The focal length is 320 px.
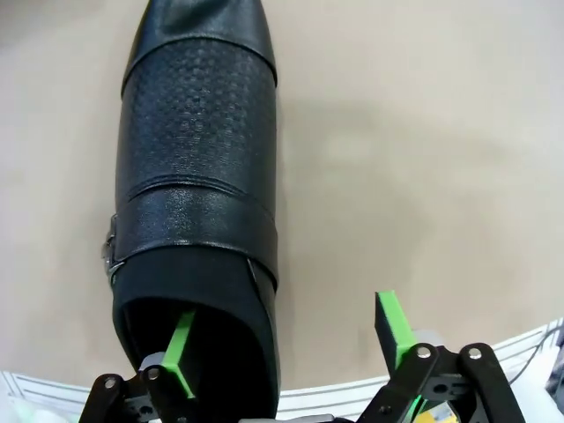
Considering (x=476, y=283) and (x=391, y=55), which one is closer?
(x=391, y=55)

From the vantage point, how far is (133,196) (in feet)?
0.374

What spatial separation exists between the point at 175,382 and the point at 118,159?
96 mm

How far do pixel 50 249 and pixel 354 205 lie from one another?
0.213m

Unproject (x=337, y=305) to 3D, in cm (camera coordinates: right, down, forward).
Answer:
(3.6, 5.9, 20.5)

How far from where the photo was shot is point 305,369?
0.217 metres

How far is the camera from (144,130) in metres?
0.120

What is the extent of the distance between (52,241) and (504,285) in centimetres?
34.6

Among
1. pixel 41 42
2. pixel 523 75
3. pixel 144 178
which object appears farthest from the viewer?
pixel 523 75

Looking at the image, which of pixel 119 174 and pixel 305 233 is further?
pixel 305 233

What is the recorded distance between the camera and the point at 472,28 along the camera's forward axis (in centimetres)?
16.7

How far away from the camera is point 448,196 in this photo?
193 millimetres

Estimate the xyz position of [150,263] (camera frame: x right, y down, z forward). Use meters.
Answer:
(-0.046, 0.016, 0.103)

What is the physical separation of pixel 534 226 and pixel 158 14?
0.970ft

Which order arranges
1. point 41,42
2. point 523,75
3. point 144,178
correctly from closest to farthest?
point 144,178
point 41,42
point 523,75

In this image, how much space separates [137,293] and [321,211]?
120 mm

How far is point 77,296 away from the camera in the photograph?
19.5cm

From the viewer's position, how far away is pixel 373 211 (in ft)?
0.630

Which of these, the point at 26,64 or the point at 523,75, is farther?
the point at 523,75

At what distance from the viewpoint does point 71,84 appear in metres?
0.162

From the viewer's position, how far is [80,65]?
160mm

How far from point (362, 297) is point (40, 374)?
29.8 centimetres

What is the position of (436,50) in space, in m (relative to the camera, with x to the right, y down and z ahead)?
(0.098, -0.107, 0.171)
